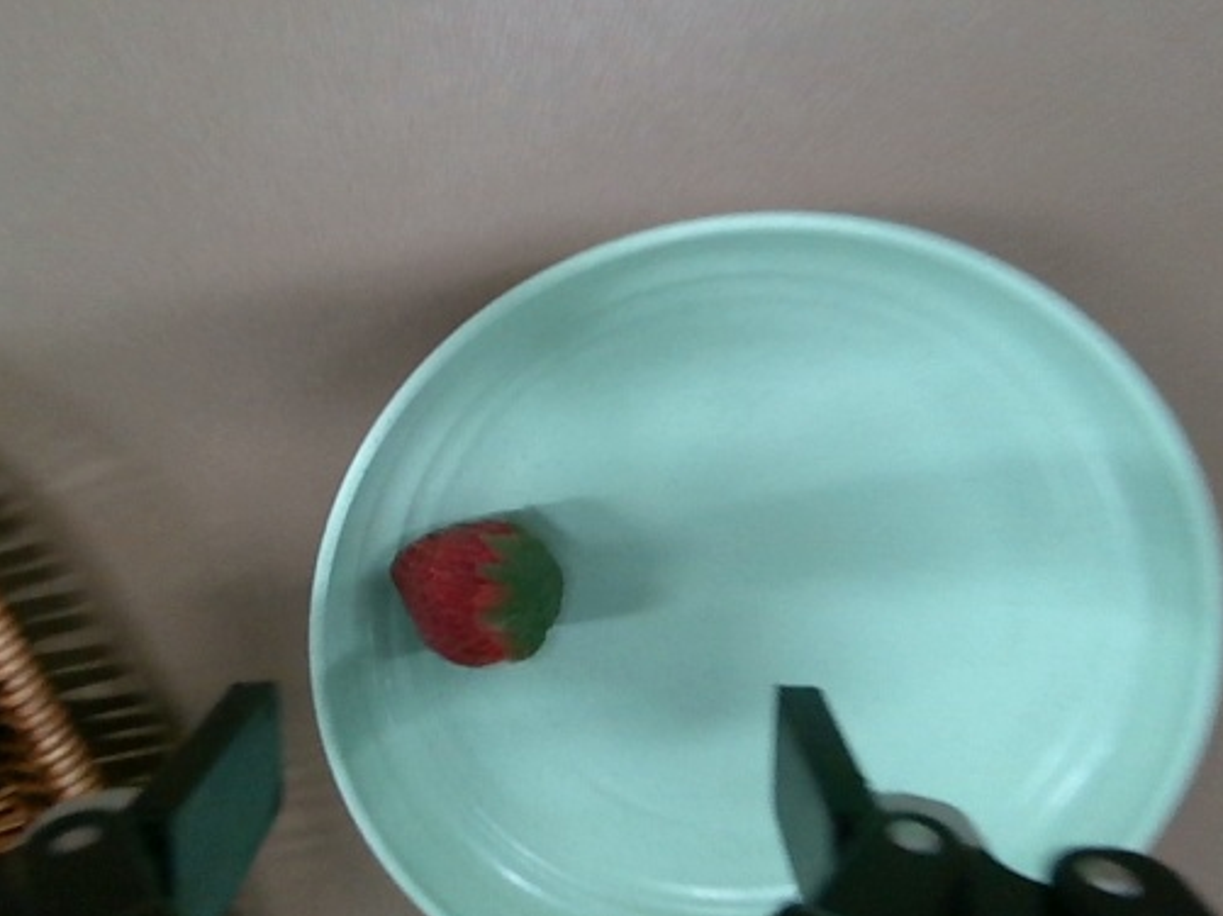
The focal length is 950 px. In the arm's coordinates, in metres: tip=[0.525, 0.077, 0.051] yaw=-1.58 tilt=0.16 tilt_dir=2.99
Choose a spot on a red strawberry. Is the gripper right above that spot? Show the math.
Red strawberry: at (478, 585)
Spot straight below the gripper: (543, 604)
Gap right in the image ≈ -0.012 m
Gap up in the image ≈ 0.007 m
Image right, in the arm's axes = (cos(yaw), sin(yaw)) = (cos(-1.58), sin(-1.58)) = (-0.009, -1.000)
Image up, in the arm's axes = (-sin(yaw), cos(yaw)) = (1.000, -0.009)
Move = gap right * image right + gap up * image up = -0.012 * (-0.009, -1.000) + 0.007 * (1.000, -0.009) = (0.007, 0.012) m
Target = tip + move = (0.525, 0.077) + (0.007, 0.012) = (0.532, 0.089) m
Distance to move = sqrt(0.007^2 + 0.012^2) = 0.014 m
Lined up (within 0.02 m)? 0.014 < 0.02, so yes
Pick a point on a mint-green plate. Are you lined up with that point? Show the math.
Mint-green plate: at (827, 451)
Spot straight below the gripper: (543, 604)
Gap right in the image ≈ 0.065 m
Gap up in the image ≈ 0.026 m
Image right, in the arm's axes = (cos(yaw), sin(yaw)) = (cos(-1.58), sin(-1.58)) = (-0.009, -1.000)
Image up, in the arm's axes = (-sin(yaw), cos(yaw)) = (1.000, -0.009)
Move = gap right * image right + gap up * image up = 0.065 * (-0.009, -1.000) + 0.026 * (1.000, -0.009) = (0.025, -0.065) m
Target = tip + move = (0.525, 0.077) + (0.025, -0.065) = (0.550, 0.012) m
Distance to move = sqrt(0.025^2 + (-0.065)^2) = 0.070 m
Lined up (within 0.02 m)? 0.070 >= 0.02, so no
